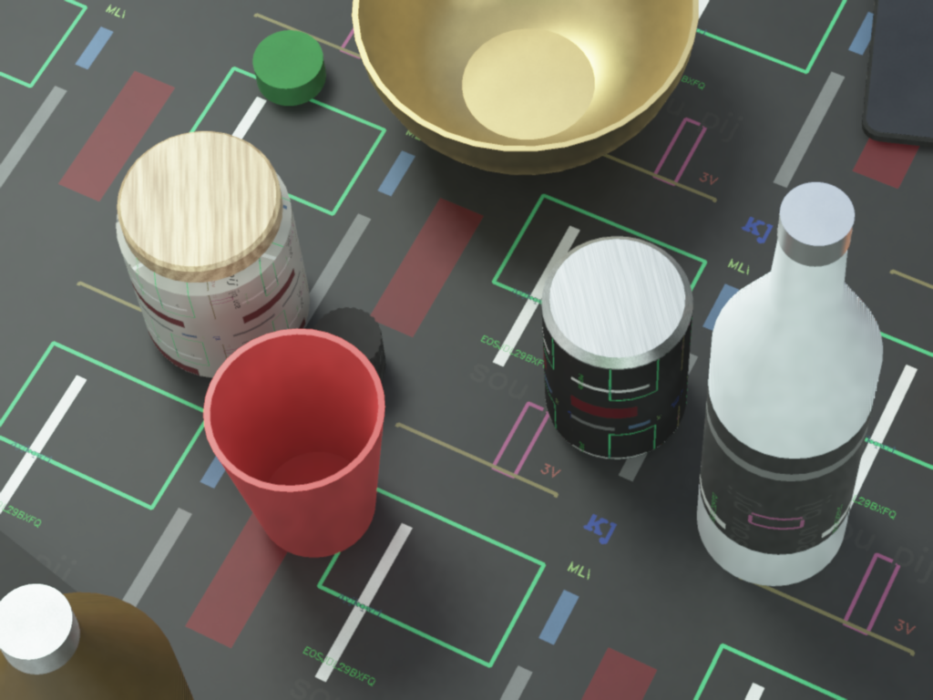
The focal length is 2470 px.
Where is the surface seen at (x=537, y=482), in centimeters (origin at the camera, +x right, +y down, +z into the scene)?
(3.7, 6.9, 128.3)

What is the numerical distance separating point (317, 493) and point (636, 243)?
20.1cm

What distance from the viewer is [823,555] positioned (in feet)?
4.051

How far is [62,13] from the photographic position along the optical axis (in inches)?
56.57

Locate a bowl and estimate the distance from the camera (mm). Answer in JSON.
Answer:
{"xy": [525, 74], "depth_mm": 1397}

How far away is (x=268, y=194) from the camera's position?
1.236 metres

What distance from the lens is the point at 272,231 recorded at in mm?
1233

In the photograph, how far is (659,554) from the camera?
4.136 feet

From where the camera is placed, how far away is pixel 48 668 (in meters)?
0.928

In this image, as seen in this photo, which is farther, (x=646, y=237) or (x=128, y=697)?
(x=646, y=237)

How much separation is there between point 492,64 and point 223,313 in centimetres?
24.8

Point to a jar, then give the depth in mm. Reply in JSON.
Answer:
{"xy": [210, 248], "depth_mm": 1223}

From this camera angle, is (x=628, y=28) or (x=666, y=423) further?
(x=628, y=28)

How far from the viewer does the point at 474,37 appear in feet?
4.620

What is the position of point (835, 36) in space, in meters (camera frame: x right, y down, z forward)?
(0.209, -0.178, 1.404)

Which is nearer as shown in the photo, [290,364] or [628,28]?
[290,364]

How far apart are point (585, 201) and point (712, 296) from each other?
0.091 m

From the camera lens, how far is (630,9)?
1391 millimetres

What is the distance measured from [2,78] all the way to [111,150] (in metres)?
0.084
